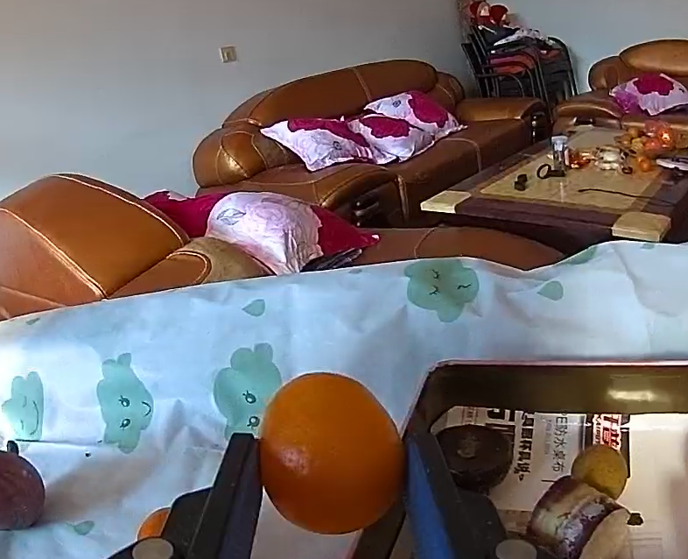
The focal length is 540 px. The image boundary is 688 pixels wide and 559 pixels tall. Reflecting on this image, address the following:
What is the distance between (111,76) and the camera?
89.43 inches

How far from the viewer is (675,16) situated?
310.7 cm

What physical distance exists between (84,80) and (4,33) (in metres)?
0.46

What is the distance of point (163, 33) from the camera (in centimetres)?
242.1

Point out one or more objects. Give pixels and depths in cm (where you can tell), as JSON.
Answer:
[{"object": "small yellow fruit", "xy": [600, 470], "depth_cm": 19.4}, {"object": "small orange fruit", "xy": [152, 522]}]

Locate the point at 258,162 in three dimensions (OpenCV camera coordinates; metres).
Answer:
(-0.399, -0.553, 2.479)

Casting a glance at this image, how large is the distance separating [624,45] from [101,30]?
3606mm

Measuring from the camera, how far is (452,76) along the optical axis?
151.69 inches

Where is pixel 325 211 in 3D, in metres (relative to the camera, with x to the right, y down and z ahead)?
(-0.055, -0.199, 1.573)

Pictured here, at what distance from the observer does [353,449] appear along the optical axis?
0.12 m

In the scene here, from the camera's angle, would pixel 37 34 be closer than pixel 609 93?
Yes

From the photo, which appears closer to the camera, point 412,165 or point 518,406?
point 518,406

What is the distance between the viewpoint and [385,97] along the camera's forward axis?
10.288ft

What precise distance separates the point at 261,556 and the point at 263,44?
3.06m

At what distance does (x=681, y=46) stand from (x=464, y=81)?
5.969ft

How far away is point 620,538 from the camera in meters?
0.17

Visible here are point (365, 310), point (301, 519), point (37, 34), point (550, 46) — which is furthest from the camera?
point (550, 46)

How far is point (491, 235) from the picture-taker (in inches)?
59.16
